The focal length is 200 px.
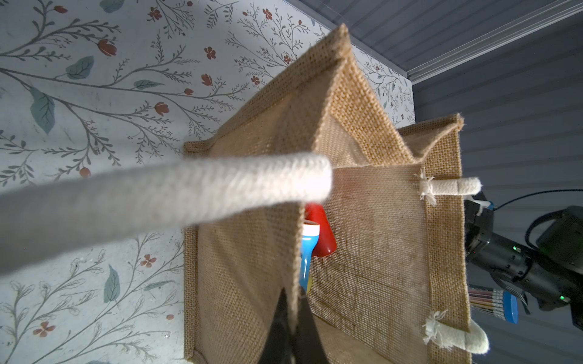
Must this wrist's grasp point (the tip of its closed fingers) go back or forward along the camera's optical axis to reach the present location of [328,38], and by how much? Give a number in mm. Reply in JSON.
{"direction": "back", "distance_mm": 21}

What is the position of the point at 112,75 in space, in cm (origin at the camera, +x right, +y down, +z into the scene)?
(-20.3, -11.3, 23.1)

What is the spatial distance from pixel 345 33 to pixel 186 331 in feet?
1.045

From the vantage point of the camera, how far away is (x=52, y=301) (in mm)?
191

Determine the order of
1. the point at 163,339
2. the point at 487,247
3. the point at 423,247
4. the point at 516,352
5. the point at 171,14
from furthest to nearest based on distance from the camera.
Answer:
the point at 516,352
the point at 487,247
the point at 171,14
the point at 163,339
the point at 423,247

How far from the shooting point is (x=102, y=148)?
0.725 feet

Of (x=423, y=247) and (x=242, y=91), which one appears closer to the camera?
(x=423, y=247)

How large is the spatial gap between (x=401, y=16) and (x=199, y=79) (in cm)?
51.4

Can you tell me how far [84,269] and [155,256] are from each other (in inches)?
2.39

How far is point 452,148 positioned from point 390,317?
0.583 ft

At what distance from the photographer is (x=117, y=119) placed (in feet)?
0.756

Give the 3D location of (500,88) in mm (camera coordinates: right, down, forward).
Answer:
(594, -246, 576)

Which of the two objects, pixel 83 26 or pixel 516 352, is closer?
pixel 83 26

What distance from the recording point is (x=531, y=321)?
53.4 centimetres

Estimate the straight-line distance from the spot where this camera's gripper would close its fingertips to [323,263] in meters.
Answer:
0.222

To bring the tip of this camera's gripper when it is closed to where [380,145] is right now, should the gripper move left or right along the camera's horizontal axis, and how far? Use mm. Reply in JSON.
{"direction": "right", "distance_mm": 51}

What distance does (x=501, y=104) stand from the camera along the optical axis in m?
0.575

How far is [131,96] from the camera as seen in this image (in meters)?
0.240

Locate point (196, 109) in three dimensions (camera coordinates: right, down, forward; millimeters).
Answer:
(-130, -93, 283)

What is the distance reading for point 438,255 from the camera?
196 mm

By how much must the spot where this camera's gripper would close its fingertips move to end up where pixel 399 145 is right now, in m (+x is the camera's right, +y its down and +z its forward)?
(0.060, -0.069, 0.018)

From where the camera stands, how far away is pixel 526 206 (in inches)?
21.33

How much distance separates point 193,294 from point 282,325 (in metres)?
0.231

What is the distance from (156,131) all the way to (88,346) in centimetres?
22.1

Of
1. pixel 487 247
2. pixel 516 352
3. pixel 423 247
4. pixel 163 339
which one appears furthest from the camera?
pixel 516 352

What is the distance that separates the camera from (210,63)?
0.986ft
